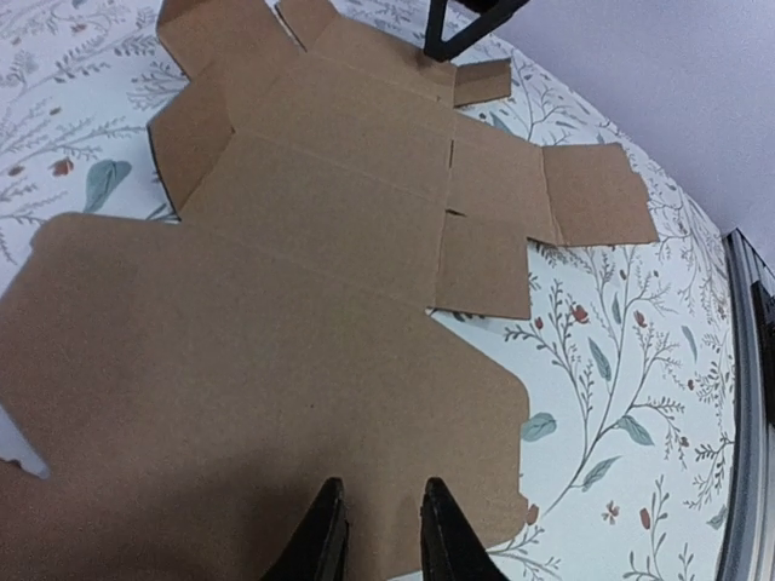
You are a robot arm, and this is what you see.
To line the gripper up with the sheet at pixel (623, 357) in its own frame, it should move 5.0 inches to the right and 1.2 inches down.
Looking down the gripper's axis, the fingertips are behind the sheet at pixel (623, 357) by 3.8 inches.
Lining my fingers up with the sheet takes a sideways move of 5.0 inches to the right.
